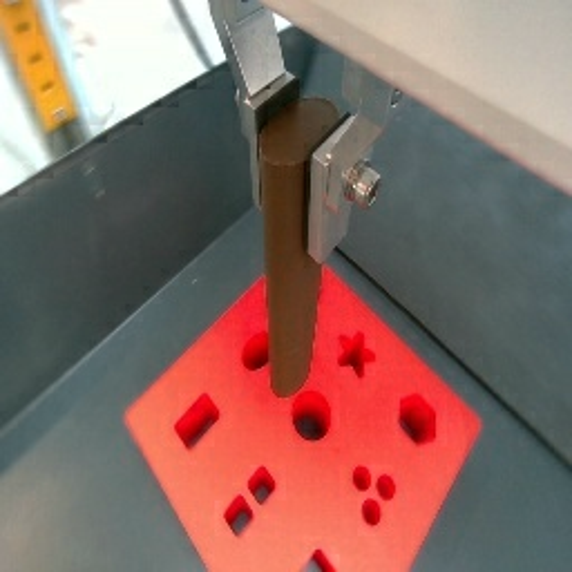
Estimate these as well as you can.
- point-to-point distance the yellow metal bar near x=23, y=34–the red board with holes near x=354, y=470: 16.0 inches
